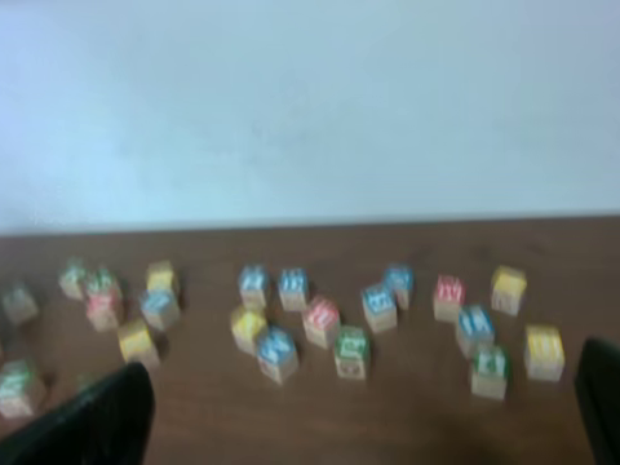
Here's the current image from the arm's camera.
With respect to the gripper tips, the lateral displacement of the cube at pixel x=543, y=349 is 7 inches right.
The approach depth from the fingertips to the cube at pixel x=543, y=349 is about 10 inches.
